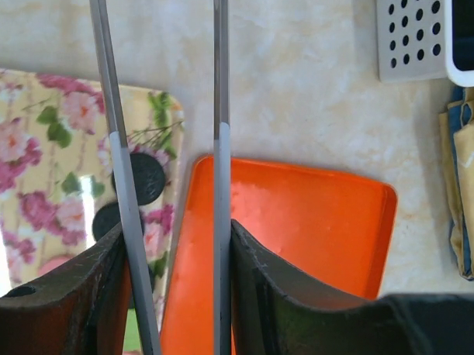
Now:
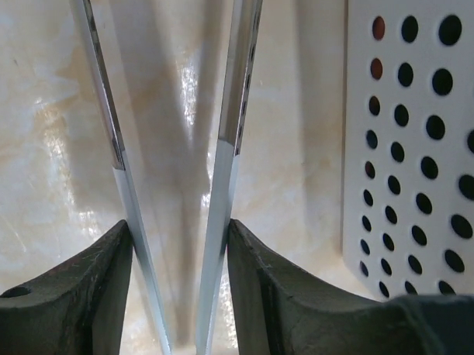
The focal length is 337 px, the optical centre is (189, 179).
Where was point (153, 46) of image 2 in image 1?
out of view
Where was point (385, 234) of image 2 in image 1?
[402, 20]
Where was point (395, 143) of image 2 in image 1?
out of view
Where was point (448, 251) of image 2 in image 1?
out of view
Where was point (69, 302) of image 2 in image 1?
on the gripper
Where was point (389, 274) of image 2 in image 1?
[407, 43]
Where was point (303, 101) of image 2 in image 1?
out of view
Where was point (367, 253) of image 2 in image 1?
[394, 48]
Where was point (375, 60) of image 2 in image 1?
out of view
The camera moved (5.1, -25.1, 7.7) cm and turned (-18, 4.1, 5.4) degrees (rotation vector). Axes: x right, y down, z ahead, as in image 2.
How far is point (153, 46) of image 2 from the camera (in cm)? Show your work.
In image 1: out of view, so can't triangulate
Estimated depth ≈ 13.2 cm
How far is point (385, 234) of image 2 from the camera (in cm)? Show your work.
In image 1: (402, 20)
Lens distortion: small
Without the rotation = (402, 20) rotated by (18, -4.1, -5.4) degrees = (392, -150)
Shift in y = -150 − 234 = -384 px
Pixels from centre = -150 − 179 = -329 px
Depth = (focal length × move down − pixels from centre × move ahead) ÷ shift = (337 × (-25.1) − (-329) × 7.7) ÷ (-384) = (-8458.7 − (-2533.3)) ÷ (-384) = -5925.4 ÷ (-384) = 15.4 cm
